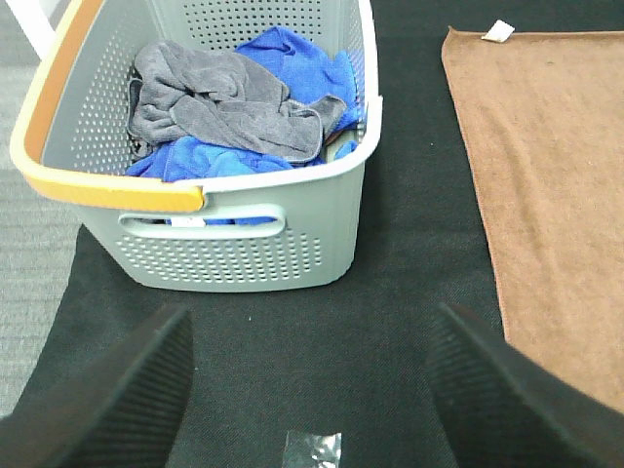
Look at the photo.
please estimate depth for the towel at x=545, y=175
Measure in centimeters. Close to 53.0 cm.
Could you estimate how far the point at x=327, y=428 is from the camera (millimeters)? Maybe 401 mm.
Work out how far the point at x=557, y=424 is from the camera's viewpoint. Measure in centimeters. Looks like 6.9 cm.
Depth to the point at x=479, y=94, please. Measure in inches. Its depth is about 23.9 in.
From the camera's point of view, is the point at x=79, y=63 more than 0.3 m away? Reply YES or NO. YES
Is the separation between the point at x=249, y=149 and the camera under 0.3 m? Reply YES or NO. NO
